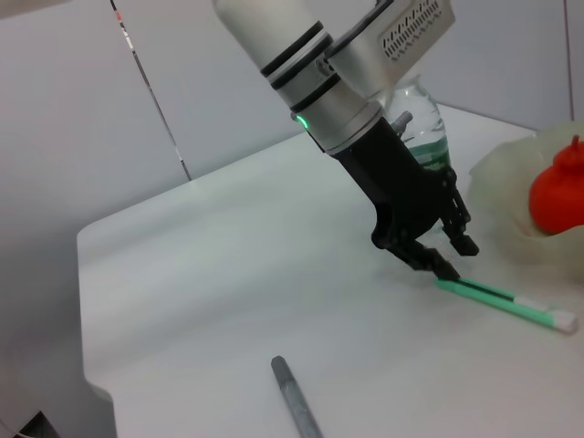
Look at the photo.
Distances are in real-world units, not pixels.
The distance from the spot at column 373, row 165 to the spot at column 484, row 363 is 16.8 cm.
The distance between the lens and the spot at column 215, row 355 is 50.8 cm.
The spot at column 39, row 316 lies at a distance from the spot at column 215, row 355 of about 53.2 cm.
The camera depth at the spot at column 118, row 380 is 51.9 cm.
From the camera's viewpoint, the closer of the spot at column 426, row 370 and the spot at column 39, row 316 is the spot at column 426, row 370.
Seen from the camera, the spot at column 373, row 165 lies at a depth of 42.1 cm.
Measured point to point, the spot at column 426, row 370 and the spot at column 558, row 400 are 9.2 cm apart.
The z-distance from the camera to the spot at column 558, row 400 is 36.6 cm.
